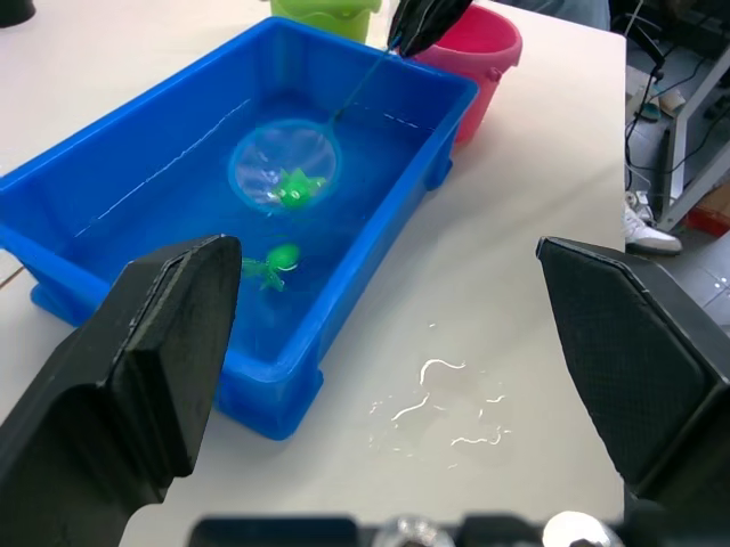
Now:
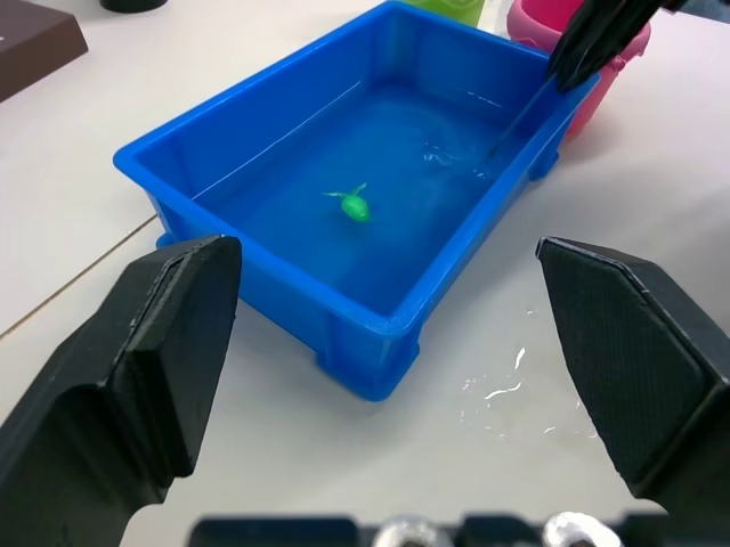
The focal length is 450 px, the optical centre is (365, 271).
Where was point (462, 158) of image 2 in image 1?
[357, 174]
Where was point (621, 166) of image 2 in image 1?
[509, 170]
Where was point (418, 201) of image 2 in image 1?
[313, 221]
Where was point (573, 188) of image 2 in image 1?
[466, 195]
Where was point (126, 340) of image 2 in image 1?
on the gripper
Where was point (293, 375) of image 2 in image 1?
hidden
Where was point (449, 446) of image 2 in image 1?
[360, 474]
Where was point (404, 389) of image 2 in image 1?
[310, 421]
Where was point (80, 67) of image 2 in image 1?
out of view
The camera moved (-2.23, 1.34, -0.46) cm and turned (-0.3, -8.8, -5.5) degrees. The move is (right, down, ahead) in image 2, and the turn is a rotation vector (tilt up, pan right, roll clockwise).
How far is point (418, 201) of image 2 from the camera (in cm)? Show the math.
In image 1: (313, 221)
Lens distortion: small
With the camera's turn undone = (313, 221) rotated by (0.3, 8.8, 5.5) degrees = (387, 217)
Parallax in x = 387 - 418 = -31 px
Pixels from centre = 387 - 365 = 22 px
Depth = (focal length * move right - pixels from centre * move ahead) / parallax = (450 * (-2.23) - 22 * (-0.46)) / (-31) = (-1003.5 - (-10.12)) / (-31) = -993.38 / (-31) = 32.0 cm
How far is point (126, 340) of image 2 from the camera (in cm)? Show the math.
In image 1: it moves with the camera, so can't triangulate
Depth by eye ≈ 5.8 cm
